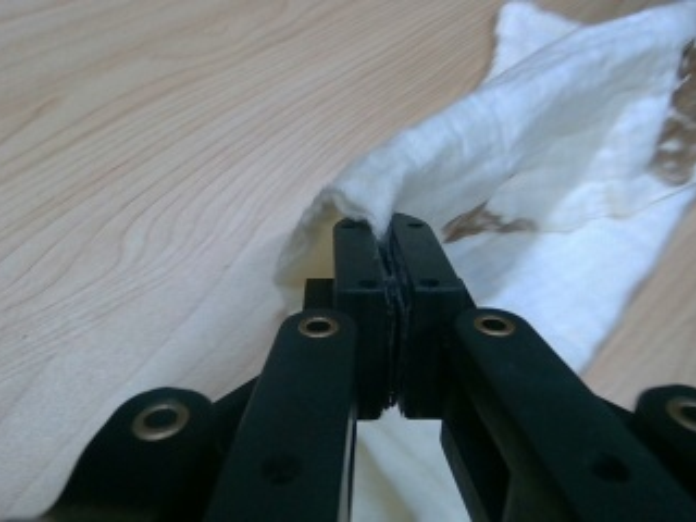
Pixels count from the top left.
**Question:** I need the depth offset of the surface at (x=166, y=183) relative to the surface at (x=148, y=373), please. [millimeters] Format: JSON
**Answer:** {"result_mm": 33}

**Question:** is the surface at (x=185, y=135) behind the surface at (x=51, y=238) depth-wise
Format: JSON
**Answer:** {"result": true}

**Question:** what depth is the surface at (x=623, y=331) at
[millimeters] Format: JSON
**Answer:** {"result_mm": 175}

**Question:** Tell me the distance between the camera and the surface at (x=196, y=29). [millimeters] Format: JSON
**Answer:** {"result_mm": 220}

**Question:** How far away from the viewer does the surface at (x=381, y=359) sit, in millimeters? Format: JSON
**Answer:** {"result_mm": 84}

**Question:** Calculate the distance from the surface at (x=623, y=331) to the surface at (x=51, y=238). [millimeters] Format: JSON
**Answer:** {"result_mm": 208}

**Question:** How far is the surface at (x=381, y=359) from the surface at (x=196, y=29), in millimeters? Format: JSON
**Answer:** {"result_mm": 201}

